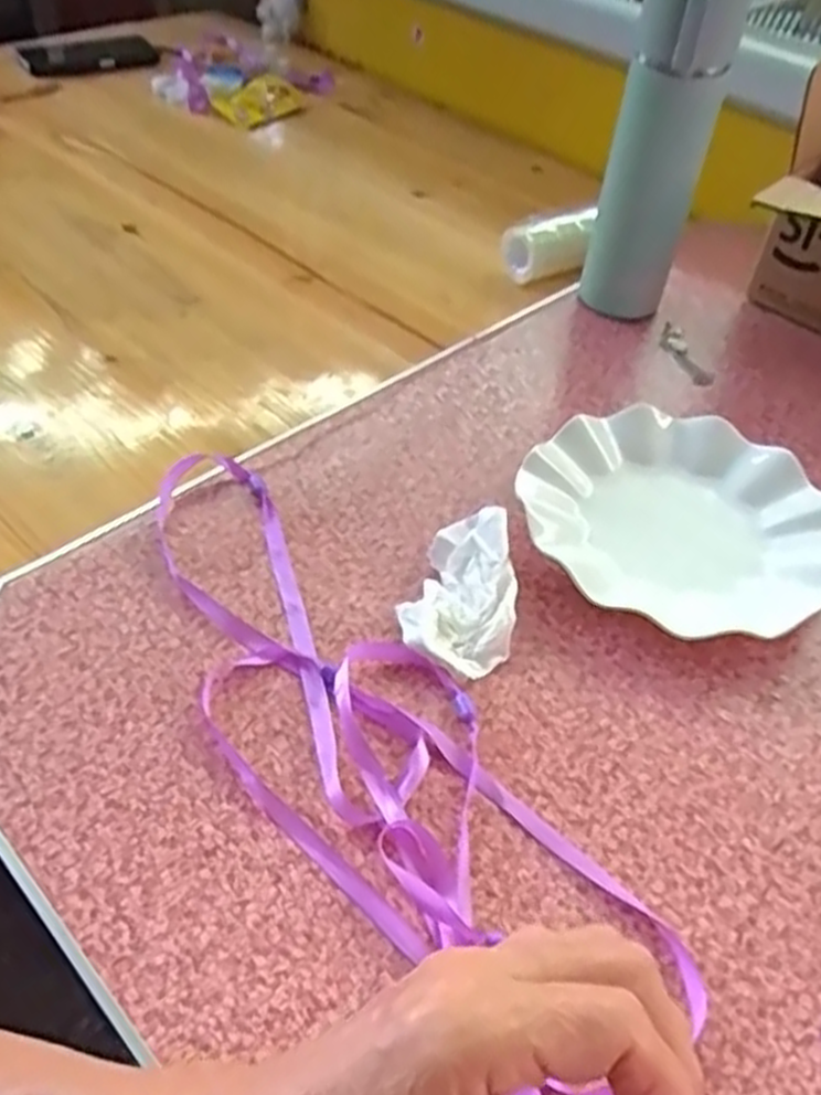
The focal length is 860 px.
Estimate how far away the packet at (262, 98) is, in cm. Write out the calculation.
Opposite edges: (219, 117), (295, 87)
Real size: about 8.9 cm
Apparent size = sqrt((295 - 219)^2 + (117 - 87)^2) = 82 px
Depth = focal length * real size / apparent size = 860 * 8.9 / 82 = 93.3 cm
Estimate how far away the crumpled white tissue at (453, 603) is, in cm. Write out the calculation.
Opposite edges: (478, 511), (477, 679)
Real size: about 9.1 cm
Apparent size = sqrt((478 - 477)^2 + (679 - 511)^2) = 168 px
Depth = focal length * real size / apparent size = 860 * 9.1 / 168 = 46.6 cm
